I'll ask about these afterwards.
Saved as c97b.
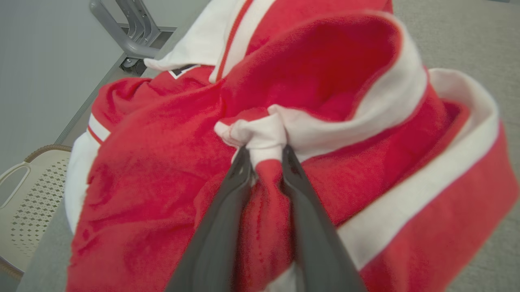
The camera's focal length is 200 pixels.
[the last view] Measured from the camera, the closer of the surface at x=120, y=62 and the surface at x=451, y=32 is the surface at x=451, y=32.
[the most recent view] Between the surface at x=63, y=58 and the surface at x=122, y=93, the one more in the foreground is the surface at x=122, y=93.
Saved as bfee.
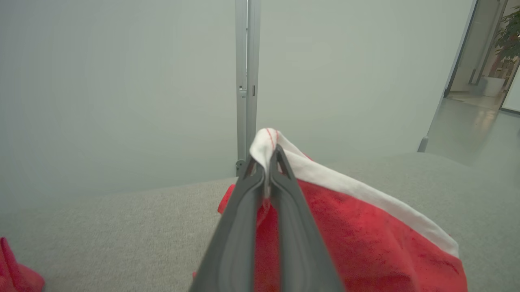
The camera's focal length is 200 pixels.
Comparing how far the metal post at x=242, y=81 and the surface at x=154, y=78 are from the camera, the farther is the metal post at x=242, y=81.
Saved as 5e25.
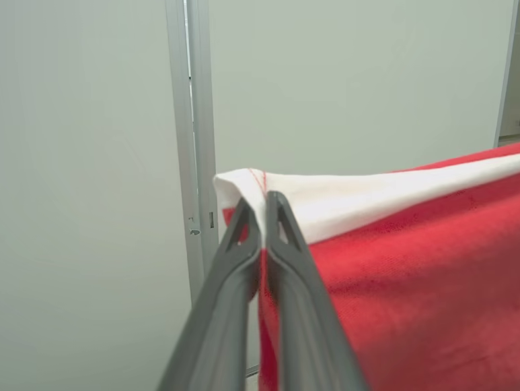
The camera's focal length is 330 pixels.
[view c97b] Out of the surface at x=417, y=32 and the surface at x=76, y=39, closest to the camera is the surface at x=417, y=32.
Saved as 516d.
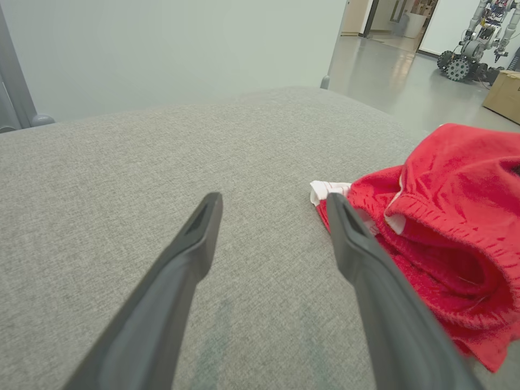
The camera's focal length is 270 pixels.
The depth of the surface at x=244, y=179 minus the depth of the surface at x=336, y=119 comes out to -15 cm.
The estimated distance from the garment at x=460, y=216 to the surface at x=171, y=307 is 18 cm.
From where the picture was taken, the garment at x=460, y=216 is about 16 cm away.
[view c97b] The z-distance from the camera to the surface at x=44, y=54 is 48 cm.
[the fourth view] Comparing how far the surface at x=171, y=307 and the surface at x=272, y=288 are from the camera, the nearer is the surface at x=171, y=307.
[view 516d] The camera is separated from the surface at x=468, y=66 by 301 cm.
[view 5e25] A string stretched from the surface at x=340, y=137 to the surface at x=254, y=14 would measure 33 cm.
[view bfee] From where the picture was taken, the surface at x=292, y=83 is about 68 cm away.
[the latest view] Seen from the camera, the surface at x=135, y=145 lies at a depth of 25 cm.
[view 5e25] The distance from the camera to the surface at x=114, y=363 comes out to 63 cm.
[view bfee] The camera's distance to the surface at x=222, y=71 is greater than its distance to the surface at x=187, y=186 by 21 cm.
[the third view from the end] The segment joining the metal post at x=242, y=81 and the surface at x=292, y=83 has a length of 18 cm.
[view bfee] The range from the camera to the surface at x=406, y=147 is 101 cm.
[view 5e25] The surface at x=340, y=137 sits 78 cm from the camera.
